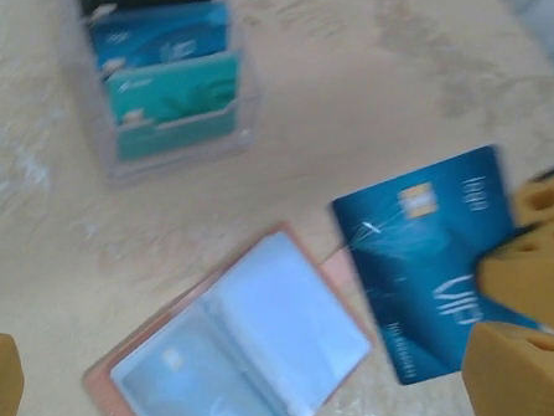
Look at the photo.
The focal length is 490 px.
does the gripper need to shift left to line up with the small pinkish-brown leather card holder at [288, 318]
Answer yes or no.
No
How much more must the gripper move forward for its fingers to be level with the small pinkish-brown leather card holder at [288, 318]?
Approximately 0.159 metres
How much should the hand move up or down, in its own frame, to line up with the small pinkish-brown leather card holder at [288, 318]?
Down 0.141 metres
